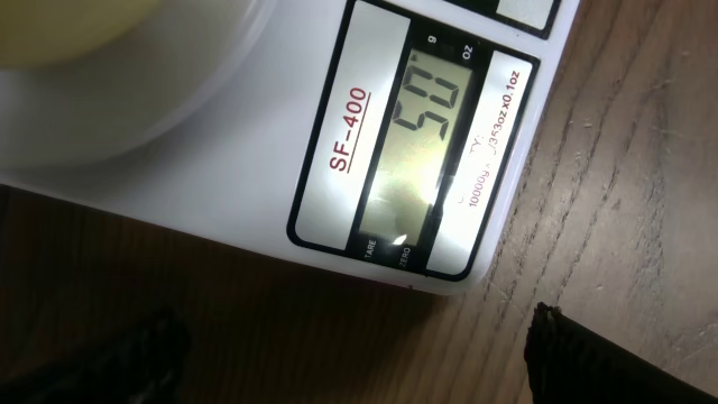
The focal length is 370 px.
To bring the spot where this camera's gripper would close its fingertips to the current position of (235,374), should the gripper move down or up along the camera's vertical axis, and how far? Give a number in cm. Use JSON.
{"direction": "down", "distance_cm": 2.8}

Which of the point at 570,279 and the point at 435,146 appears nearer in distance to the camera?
the point at 435,146

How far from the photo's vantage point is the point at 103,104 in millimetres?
82

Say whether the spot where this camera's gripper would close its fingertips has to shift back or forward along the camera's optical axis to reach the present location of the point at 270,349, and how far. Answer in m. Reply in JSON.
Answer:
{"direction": "forward", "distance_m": 0.033}

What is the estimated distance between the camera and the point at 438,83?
3.92 inches

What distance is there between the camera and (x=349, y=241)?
103 mm

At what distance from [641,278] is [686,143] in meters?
0.05

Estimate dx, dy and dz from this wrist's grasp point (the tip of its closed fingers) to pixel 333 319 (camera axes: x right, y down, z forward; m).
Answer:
(-0.008, 0.007, 0.032)

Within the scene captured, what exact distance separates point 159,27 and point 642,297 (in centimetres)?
16.9

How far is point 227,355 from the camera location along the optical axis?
12.9 cm

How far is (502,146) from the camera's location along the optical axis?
105 millimetres

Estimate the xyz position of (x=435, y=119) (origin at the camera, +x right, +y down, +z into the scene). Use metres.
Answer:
(0.021, -0.023, 0.101)

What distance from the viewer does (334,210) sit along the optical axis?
101 mm

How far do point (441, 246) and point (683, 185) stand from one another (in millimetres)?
91

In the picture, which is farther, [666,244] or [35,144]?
[666,244]

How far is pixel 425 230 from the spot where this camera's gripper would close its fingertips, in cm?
3.4

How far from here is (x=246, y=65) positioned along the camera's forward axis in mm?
92

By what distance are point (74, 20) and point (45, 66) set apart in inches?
0.48

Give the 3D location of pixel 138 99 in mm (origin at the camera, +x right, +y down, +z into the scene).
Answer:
(-51, -24, 83)

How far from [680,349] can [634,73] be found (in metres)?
0.10

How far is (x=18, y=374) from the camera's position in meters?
0.13

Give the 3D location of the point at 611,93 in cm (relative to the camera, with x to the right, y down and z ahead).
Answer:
(8.3, -3.6, 11.9)

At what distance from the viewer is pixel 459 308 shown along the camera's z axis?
0.13 m

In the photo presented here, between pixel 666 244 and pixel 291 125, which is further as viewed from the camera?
pixel 666 244

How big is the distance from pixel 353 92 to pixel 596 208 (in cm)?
9.3
